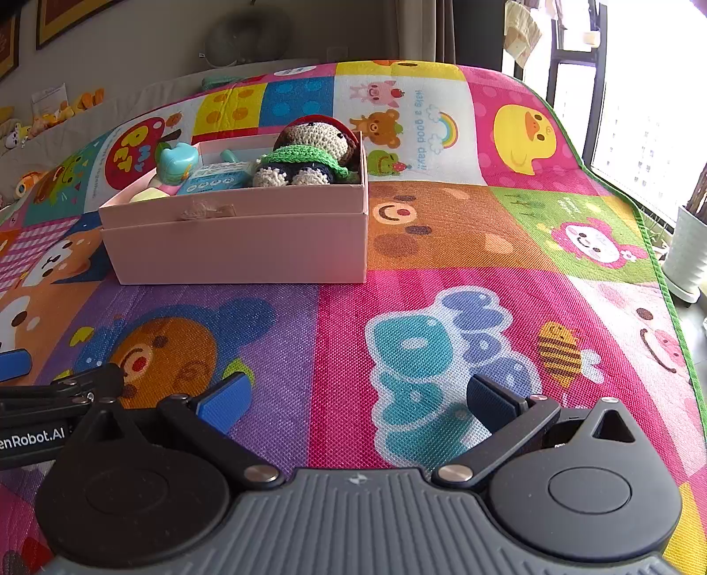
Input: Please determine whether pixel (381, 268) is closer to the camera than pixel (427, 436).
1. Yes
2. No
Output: 2
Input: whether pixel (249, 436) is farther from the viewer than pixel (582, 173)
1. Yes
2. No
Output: 2
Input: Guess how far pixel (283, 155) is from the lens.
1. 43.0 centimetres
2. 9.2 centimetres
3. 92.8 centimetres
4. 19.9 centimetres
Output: 4
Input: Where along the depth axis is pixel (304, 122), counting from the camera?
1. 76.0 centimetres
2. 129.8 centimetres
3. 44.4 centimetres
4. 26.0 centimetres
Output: 4
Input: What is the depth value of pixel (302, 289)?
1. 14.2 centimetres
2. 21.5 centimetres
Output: 2
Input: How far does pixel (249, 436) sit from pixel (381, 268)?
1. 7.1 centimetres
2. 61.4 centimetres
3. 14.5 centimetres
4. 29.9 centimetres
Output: 3
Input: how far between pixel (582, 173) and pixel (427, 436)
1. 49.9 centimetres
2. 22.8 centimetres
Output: 1
